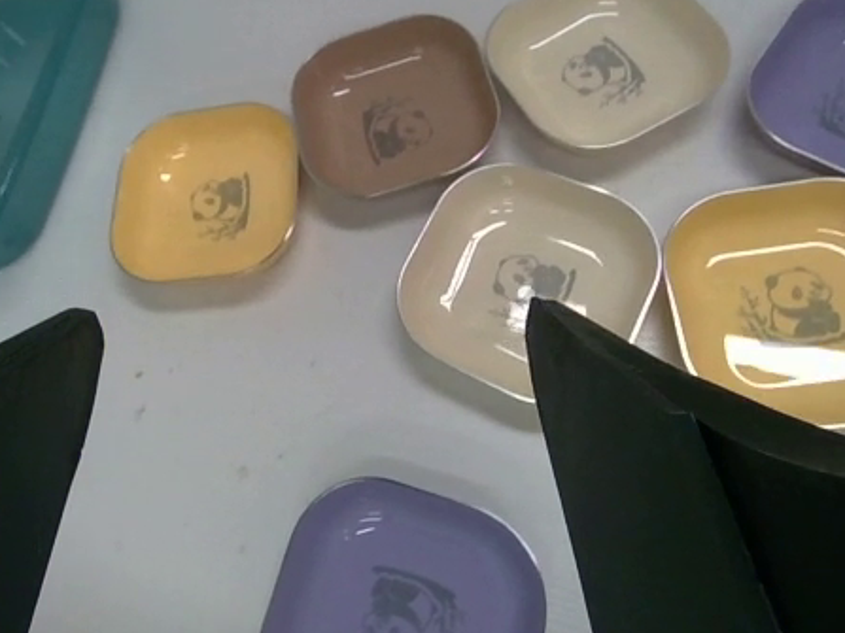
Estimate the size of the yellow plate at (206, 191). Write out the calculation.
Actual span ≈ 13.6 cm
Edge pixels: (116, 199), (295, 185)
Apparent span = √((295 − 116)² + (199 − 185)²) = 180 px
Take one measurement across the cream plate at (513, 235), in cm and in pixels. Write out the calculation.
Actual span ≈ 14.5 cm
Edge pixels: (426, 227), (636, 332)
Apparent span = √((636 − 426)² + (332 − 227)²) = 235 px
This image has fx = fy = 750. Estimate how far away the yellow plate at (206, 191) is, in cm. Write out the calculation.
Depth = focal length × actual span / apparent span = 750 × 13.6 / 180 = 56.7 cm
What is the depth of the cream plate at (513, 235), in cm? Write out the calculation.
Depth = focal length × actual span / apparent span = 750 × 14.5 / 235 = 46.3 cm
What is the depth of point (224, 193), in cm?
57.7
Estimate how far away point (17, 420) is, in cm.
11.1
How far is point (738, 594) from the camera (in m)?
0.07
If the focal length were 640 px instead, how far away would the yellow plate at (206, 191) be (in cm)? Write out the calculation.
Depth = focal length × actual span / apparent span = 640 × 13.6 / 180 = 48.4 cm
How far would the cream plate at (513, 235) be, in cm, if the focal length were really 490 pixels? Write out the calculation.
Depth = focal length × actual span / apparent span = 490 × 14.5 / 235 = 30.2 cm
